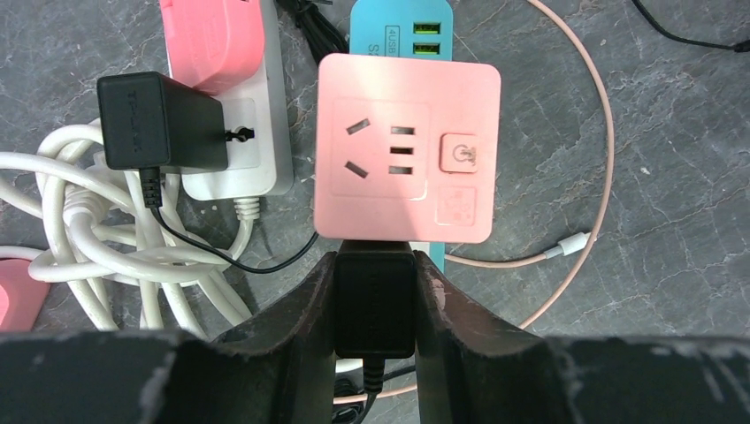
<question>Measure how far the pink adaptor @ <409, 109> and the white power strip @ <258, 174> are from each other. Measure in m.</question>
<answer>0.097 metres</answer>
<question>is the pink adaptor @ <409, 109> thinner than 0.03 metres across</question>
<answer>No</answer>
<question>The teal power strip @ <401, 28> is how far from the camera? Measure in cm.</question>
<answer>17.9 centimetres</answer>
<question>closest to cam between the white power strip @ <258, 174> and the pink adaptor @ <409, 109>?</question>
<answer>The pink adaptor</answer>
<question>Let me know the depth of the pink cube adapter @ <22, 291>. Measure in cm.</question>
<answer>20.9 centimetres</answer>
